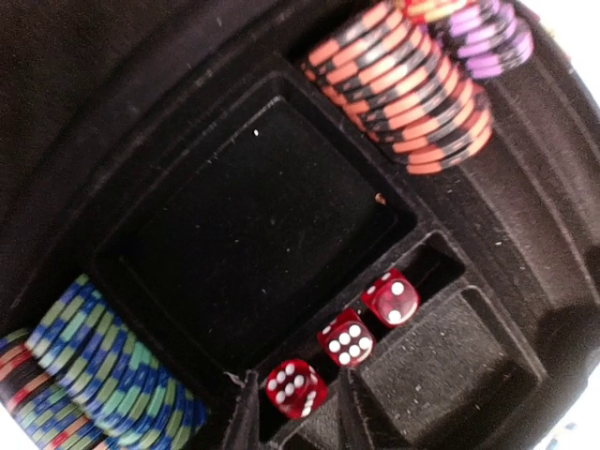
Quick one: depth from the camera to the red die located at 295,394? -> Approximately 4 inches
